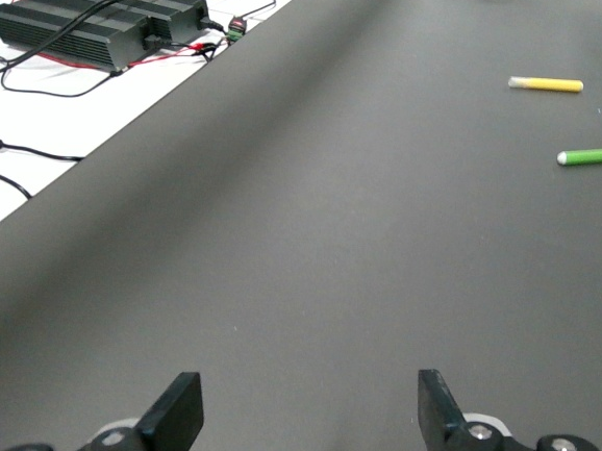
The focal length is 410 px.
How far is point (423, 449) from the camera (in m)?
0.32
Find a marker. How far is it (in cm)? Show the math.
Pixel: (535, 83)
Endpoints: (508, 81), (582, 86)
Size in pixels = sqrt((582 - 508)**2 + (86 - 81)**2) = 74 px
Real size ~ 12.9 cm
Distance from the camera = focal length * real size / size in pixels = 410 * 12.9 / 74 = 71.5 cm
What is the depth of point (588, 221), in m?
0.51
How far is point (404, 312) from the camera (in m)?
0.41
